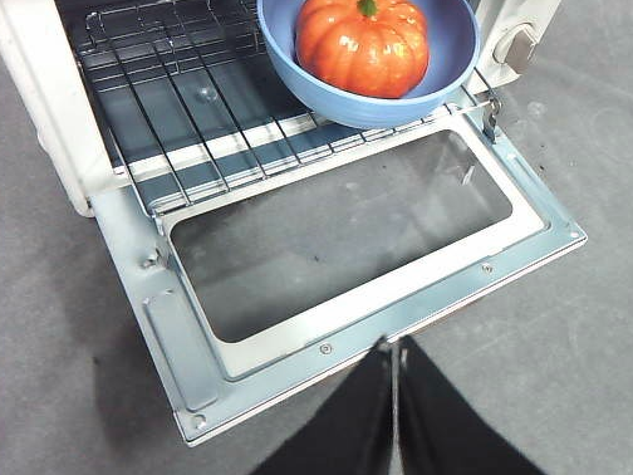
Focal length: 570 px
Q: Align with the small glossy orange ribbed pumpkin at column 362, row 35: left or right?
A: Left.
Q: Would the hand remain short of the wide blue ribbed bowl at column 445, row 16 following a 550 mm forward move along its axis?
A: No.
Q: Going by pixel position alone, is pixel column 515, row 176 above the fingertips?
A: Yes.
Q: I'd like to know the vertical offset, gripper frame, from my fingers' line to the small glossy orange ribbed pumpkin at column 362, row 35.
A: Up: 54 mm.
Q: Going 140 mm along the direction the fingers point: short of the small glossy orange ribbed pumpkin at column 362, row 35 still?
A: Yes.
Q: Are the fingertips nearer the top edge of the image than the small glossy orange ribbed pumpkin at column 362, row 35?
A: No.
